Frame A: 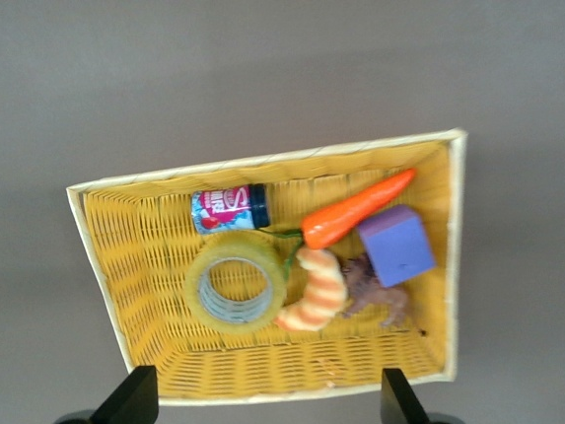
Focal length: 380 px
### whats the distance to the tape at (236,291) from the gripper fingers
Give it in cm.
That's about 32.5 cm.

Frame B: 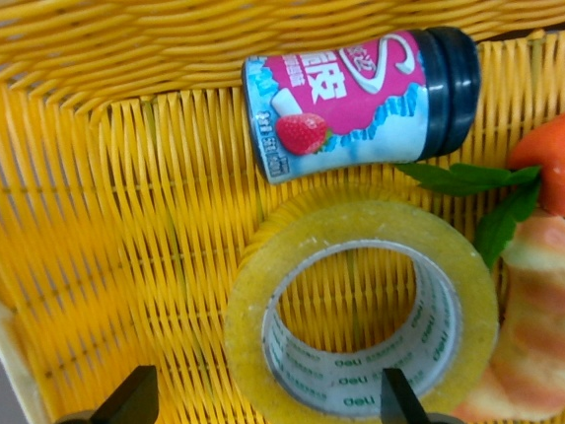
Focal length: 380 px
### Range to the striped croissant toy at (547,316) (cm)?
Estimated at 17.5 cm.

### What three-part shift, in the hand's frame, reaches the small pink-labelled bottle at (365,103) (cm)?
The move is 3.3 cm right, 10.9 cm up and 2.2 cm back.

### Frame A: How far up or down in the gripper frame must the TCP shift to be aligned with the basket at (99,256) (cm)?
Target offset 1.2 cm up.

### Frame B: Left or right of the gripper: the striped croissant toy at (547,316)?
Going by the photo, right.

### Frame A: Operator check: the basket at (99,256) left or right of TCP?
My answer: left.

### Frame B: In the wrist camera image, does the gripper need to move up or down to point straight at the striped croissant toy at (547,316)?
That's a move up.

